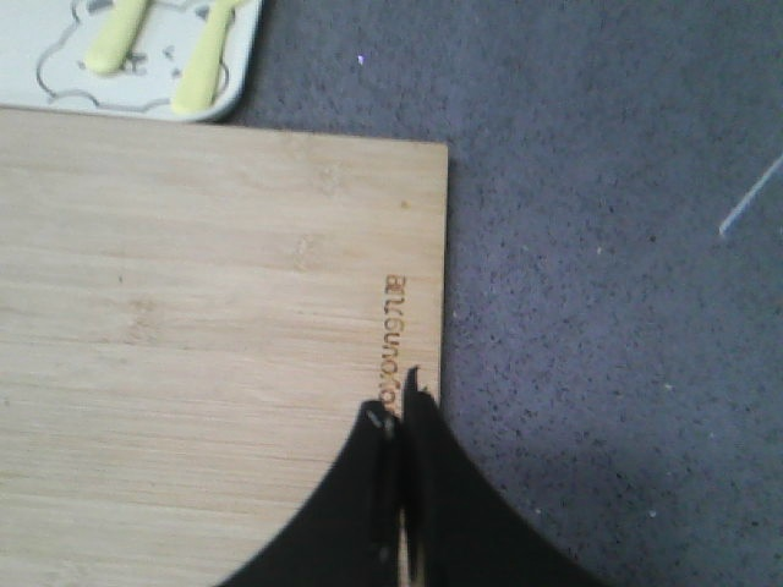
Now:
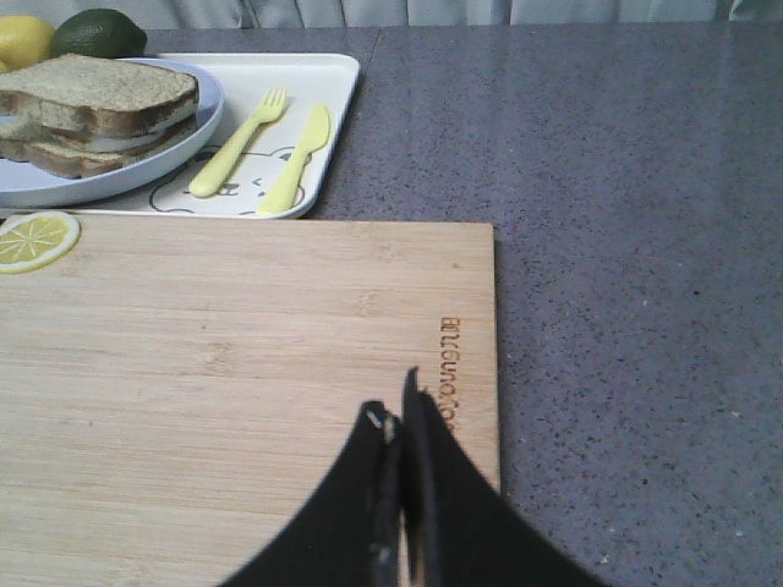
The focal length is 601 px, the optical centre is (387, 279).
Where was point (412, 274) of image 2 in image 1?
[357, 214]
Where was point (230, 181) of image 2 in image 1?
[136, 49]
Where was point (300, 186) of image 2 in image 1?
[223, 64]
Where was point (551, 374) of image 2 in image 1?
[495, 337]
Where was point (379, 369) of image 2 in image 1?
[320, 341]
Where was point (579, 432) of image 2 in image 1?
[517, 404]
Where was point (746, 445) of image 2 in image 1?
[672, 420]
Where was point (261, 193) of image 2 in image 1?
[175, 72]
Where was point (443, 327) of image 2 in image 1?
[388, 288]
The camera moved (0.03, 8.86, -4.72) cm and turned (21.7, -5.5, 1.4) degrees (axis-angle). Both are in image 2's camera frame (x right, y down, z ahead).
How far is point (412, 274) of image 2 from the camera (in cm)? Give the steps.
Same point in image 1: (357, 214)
Lens distortion: small
Without the rotation = (357, 214) rotated by (-21.7, 5.5, -1.4) degrees = (417, 446)
Shift in y = 446 − 274 = 172 px
Pixels from centre = 446 − 279 = 167 px
Depth = (focal length × move down − pixels from centre × move ahead) / shift = (601 × 8.86 − 167 × (-4.72)) / 172 = (5324.86 − (-788.24)) / 172 = 6113.1 / 172 = 35.5 cm
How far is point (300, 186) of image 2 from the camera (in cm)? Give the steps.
Same point in image 1: (223, 64)
Lens distortion: small
Without the rotation = (223, 64) rotated by (-21.7, 5.5, -1.4) degrees = (289, 305)
Shift in y = 305 − 186 = 119 px
Pixels from centre = 305 − 279 = 26 px
Depth = (focal length × move down − pixels from centre × move ahead) / shift = (601 × 8.86 − 26 × (-4.72)) / 119 = (5324.86 − (-122.72)) / 119 = 5447.58 / 119 = 45.8 cm
